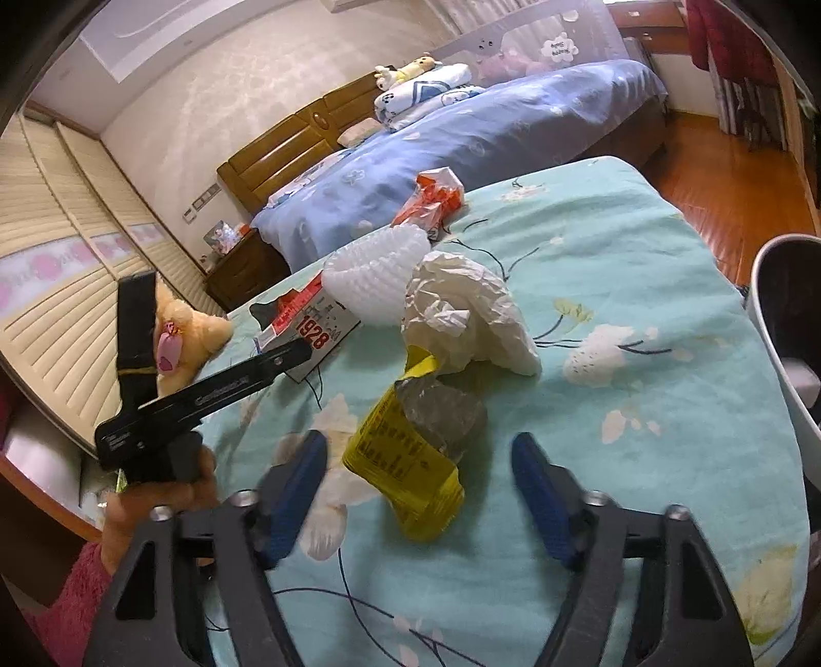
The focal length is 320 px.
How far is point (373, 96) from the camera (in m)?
1.94
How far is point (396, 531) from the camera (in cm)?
12.8
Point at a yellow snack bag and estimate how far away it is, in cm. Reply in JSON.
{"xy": [386, 452], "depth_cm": 10.5}
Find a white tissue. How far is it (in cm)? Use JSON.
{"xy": [463, 313], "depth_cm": 12.0}
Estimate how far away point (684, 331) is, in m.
0.11
